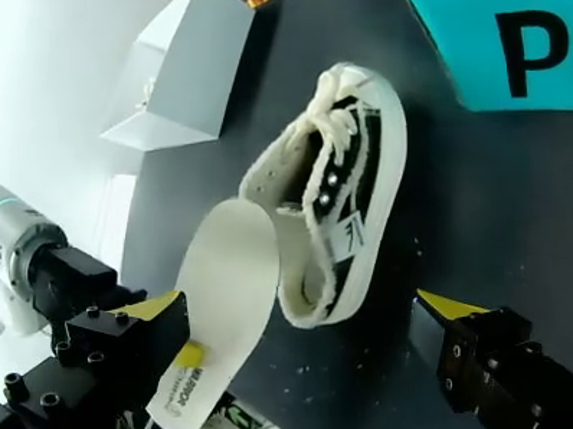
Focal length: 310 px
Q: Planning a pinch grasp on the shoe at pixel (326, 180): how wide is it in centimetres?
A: The estimated width of the shoe at pixel (326, 180) is 12.9 centimetres.
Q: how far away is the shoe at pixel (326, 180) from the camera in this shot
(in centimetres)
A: From the viewpoint of this photo, the shoe at pixel (326, 180) is 23.1 centimetres away.
